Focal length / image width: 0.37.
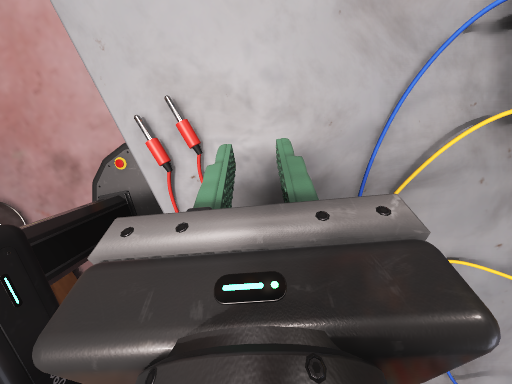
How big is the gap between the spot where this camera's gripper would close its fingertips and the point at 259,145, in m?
0.072

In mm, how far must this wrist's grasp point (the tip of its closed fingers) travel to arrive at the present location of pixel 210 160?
90

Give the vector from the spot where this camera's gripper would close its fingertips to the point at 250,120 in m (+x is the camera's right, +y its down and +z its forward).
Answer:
(-0.005, -0.047, 0.063)

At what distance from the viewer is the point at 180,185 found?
0.242 metres

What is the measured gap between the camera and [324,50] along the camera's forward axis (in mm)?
207

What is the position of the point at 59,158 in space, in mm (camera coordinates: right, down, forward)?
(-1027, -175, 1070)

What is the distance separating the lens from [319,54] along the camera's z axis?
20.8 cm

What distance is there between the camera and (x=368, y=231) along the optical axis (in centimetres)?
6.4

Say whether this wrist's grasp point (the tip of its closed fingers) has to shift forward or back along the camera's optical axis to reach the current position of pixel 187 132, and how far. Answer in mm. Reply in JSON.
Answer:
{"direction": "forward", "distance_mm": 54}

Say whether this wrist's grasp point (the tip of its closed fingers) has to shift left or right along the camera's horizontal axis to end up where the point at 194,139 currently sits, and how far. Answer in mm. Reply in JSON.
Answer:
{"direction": "left", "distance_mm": 65}

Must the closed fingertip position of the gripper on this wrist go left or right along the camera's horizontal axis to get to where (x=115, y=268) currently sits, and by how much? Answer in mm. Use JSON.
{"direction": "left", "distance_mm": 43}

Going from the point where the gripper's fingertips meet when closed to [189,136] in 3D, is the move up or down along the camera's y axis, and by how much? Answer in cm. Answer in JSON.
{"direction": "up", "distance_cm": 2.8}

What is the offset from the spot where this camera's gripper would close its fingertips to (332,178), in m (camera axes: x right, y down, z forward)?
(0.089, 0.015, 0.075)

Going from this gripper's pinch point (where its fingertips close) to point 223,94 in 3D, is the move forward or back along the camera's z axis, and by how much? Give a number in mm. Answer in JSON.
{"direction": "forward", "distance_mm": 58}

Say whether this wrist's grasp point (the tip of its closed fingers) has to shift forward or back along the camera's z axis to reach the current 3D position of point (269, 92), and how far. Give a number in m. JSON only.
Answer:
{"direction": "forward", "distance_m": 0.056}

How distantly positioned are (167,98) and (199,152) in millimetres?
62

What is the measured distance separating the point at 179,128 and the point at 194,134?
0.016 metres

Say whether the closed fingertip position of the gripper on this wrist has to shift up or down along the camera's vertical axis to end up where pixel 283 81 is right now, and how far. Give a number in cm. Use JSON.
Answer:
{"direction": "up", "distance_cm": 8.5}

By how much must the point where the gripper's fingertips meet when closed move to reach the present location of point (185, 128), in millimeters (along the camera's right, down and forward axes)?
(-73, -36, 54)
